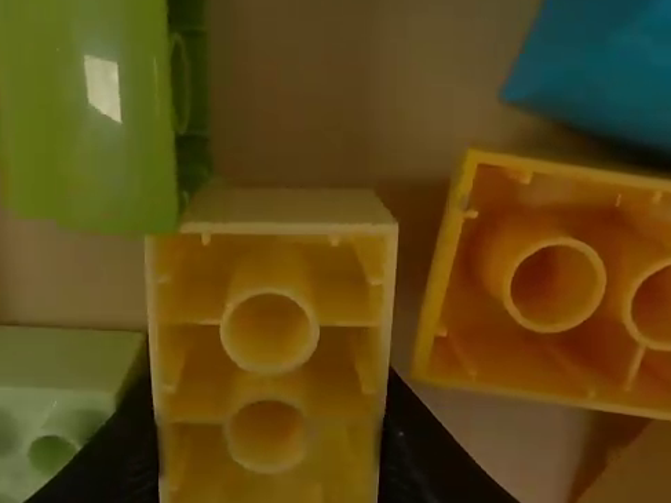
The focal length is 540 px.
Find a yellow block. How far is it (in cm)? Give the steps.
Position in the image: (270, 349)
Edges: (150, 357), (387, 357)
Size in pixels = 387 - 150 = 237 px
Real size ≈ 3.2 cm
Depth = focal length × real size / size in pixels = 540 × 3.2 / 237 = 7.3 cm
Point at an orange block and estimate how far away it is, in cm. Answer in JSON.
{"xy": [565, 279], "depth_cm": 8.1}
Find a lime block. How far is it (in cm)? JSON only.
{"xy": [83, 88], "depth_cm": 6.3}
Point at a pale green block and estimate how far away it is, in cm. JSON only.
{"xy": [21, 405], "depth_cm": 8.4}
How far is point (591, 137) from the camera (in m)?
0.092
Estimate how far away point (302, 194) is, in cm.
8.7
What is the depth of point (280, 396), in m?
0.071
